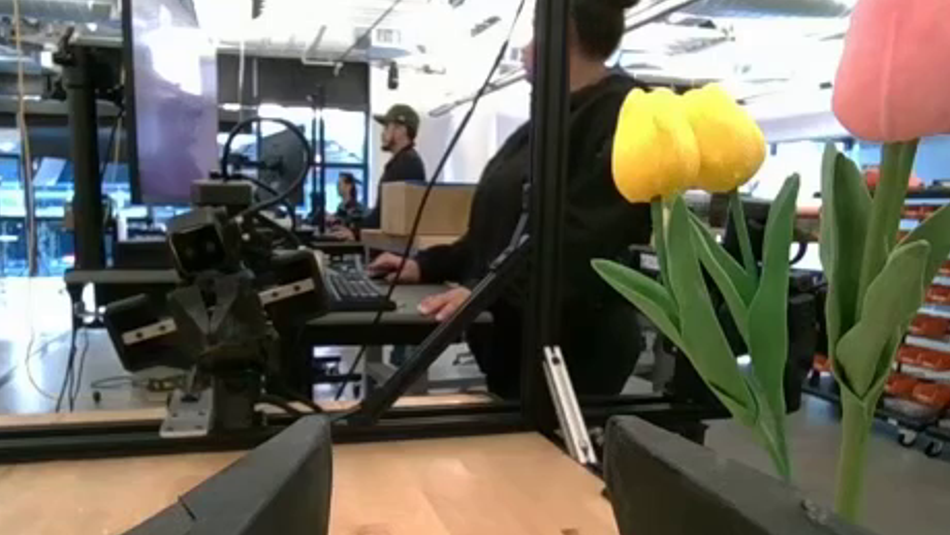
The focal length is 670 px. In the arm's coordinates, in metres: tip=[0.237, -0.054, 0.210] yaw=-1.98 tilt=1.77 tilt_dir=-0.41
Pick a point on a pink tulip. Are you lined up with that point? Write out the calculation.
Pink tulip: at (948, 17)
Spot straight below the gripper: below the picture
Error right in the picture ≈ 0.115 m
Error up in the picture ≈ 0.060 m
Picture right, in the arm's axes = (cos(yaw), sin(yaw)) = (cos(-1.98), sin(-1.98)) = (-0.398, -0.917)
Picture up, in the arm's axes = (-sin(yaw), cos(yaw)) = (0.917, -0.398)
Move = error right × picture right + error up × picture up = 0.115 × (-0.398, -0.917) + 0.060 × (0.917, -0.398) = (0.009, -0.129) m
Goal = tip + move = (0.237, -0.054) + (0.009, -0.129) = (0.246, -0.183) m
Distance to move = √(0.009² + (-0.129)²) = 0.129 m
Lined up (within 0.02 m)? 0.129 ≥ 0.02, so no
